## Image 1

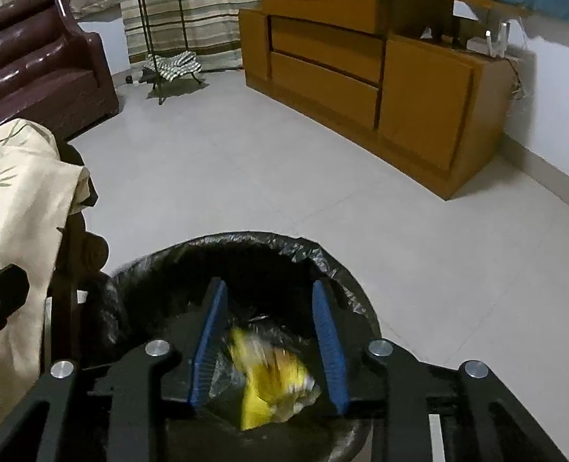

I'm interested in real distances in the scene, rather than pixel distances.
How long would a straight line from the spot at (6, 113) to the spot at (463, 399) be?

77.4 inches

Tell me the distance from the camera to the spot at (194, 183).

46.0 inches

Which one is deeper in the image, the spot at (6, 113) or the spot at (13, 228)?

the spot at (6, 113)

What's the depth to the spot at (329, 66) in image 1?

46.1 inches

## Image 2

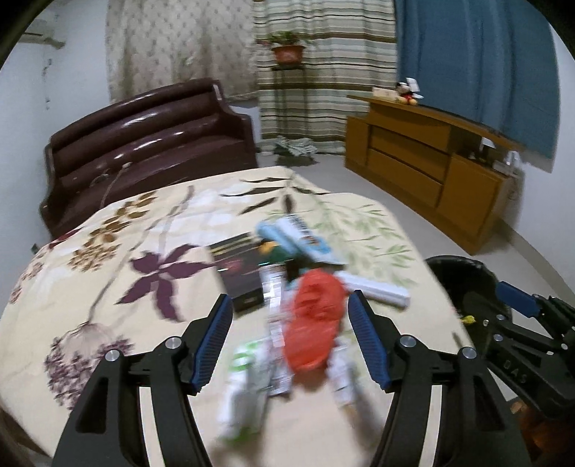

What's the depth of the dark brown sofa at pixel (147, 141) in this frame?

63.8 inches

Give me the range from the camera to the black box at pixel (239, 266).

8.9 inches

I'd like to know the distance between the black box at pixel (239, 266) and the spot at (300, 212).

5.8 inches

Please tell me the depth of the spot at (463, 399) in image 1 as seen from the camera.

2.4 inches

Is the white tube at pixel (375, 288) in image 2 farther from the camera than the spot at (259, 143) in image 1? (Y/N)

N

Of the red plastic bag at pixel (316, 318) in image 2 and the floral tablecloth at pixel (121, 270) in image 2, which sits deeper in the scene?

the floral tablecloth

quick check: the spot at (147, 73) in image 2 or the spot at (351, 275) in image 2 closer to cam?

the spot at (351, 275) in image 2

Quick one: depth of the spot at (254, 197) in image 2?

16.1 inches

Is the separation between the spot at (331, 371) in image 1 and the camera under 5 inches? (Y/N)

Y

